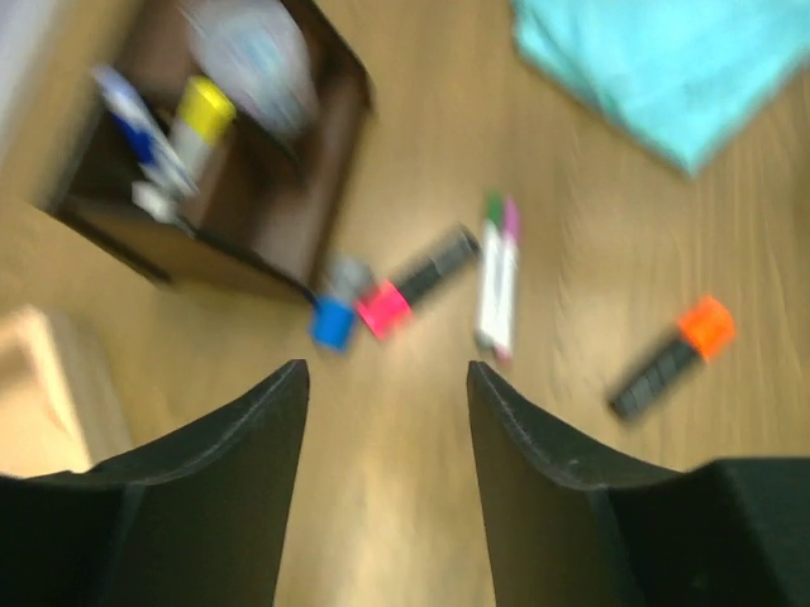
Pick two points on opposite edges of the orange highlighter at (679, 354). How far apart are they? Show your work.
Actual size ≈ 11.1 cm
Endpoints: (618, 415), (725, 309)
Size in pixels = √((725 - 618)² + (415 - 309)²) = 151 px
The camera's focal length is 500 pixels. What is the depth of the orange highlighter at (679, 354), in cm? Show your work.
Depth = focal length · actual size / size in pixels = 500 · 11.1 / 151 = 36.8 cm
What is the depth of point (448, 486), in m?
0.348
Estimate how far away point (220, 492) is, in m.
0.080
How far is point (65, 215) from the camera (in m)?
0.280
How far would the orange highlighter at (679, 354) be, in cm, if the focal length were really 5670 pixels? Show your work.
Depth = focal length · actual size / size in pixels = 5670 · 11.1 / 151 = 416.8 cm
